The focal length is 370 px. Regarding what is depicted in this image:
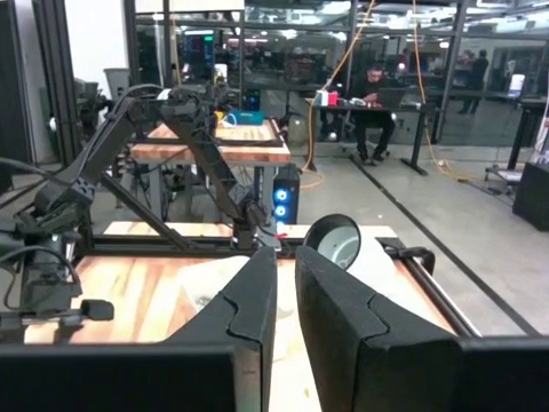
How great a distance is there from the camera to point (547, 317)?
193.7cm

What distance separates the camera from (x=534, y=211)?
3015 mm

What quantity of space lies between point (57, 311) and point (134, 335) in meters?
0.137

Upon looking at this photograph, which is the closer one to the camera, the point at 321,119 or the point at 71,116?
the point at 71,116

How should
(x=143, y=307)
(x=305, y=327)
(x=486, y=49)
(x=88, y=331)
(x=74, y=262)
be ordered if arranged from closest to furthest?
(x=305, y=327) → (x=88, y=331) → (x=143, y=307) → (x=74, y=262) → (x=486, y=49)

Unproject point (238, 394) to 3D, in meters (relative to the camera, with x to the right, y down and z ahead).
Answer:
(-0.004, 0.018, 0.036)

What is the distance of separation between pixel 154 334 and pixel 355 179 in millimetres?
3439

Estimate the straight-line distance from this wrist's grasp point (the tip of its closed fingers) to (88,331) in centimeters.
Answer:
60.1

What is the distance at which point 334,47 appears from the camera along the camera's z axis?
160.48 inches

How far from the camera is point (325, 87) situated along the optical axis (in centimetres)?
362.4

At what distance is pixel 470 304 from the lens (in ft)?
6.461

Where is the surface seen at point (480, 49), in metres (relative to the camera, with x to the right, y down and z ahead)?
(2.142, -1.624, 3.940)

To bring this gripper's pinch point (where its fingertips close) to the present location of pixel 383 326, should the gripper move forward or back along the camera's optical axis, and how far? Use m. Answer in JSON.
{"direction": "back", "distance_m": 0.046}

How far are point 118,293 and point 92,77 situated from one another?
322.7cm

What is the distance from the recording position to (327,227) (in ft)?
2.096

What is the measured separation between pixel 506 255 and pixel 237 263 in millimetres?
2449

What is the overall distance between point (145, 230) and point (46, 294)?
17.46 inches

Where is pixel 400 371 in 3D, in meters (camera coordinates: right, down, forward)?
(0.017, 0.022, 0.051)

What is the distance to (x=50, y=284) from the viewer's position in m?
0.477

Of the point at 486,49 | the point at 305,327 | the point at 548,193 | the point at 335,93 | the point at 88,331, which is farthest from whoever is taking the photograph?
the point at 486,49

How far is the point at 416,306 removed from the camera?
71.0cm

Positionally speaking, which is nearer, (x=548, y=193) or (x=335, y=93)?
(x=548, y=193)

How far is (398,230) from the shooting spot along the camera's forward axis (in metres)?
2.751

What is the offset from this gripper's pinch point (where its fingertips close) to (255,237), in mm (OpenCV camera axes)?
(-49, 51, 723)

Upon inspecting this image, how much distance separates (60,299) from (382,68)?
13.465 ft

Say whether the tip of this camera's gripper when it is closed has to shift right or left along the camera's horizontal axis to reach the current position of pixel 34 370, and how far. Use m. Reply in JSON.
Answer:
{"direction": "left", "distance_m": 0.027}

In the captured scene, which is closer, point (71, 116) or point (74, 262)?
point (71, 116)
